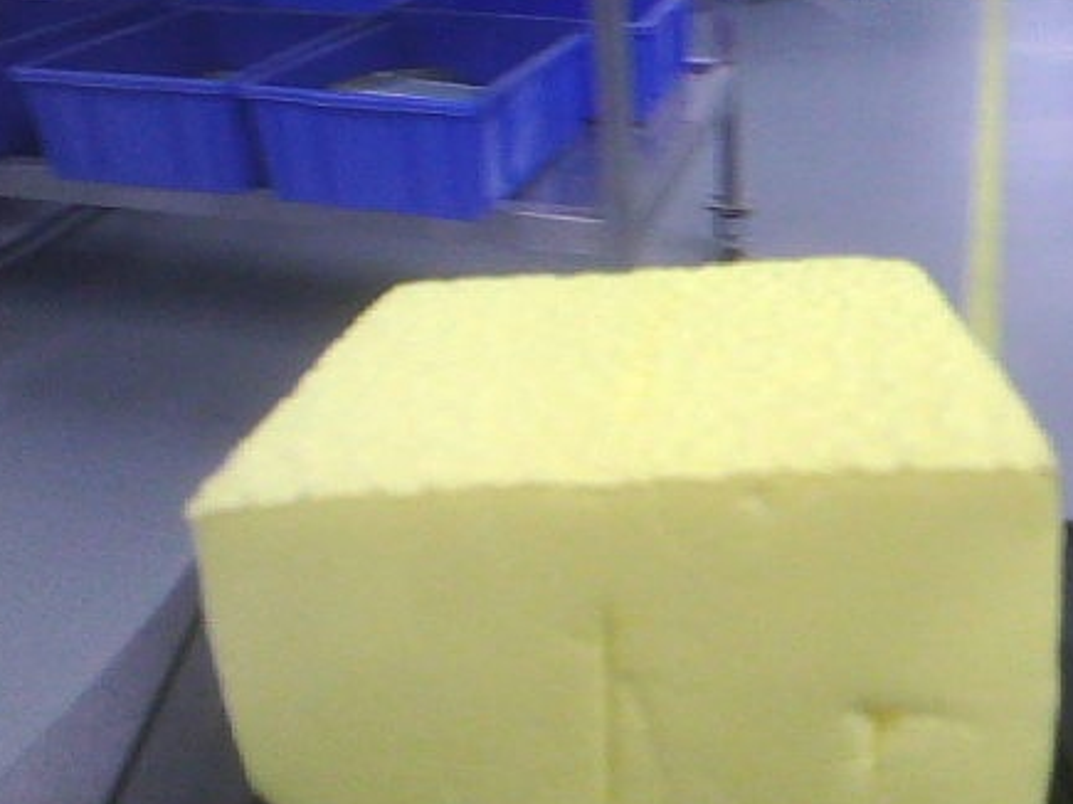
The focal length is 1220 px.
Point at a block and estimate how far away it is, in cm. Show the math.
Position in the image: (657, 563)
Edge pixels: (203, 583), (1061, 583)
Size in pixels = 1061 - 203 = 858 px
Actual size ≈ 5.5 cm
Depth = focal length · actual size / size in pixels = 1220 · 5.5 / 858 = 7.8 cm
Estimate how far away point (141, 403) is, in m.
2.023
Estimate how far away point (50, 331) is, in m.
2.259
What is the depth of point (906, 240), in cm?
239.6
